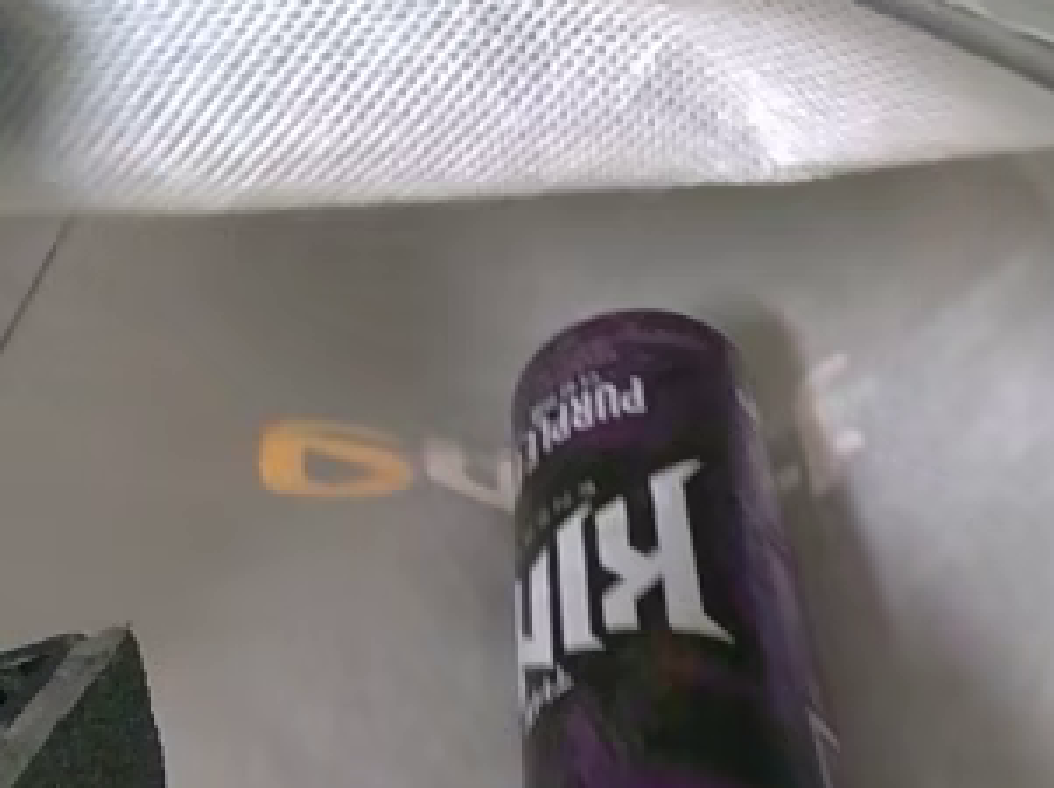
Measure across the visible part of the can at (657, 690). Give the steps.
Actual size ≈ 5.1 cm
Edges: (523, 696), (813, 684)
Size in the image = √((813 - 523)² + (696 - 684)²) = 290 px
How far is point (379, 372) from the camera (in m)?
0.346
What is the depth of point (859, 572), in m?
0.302
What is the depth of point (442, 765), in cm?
26.1
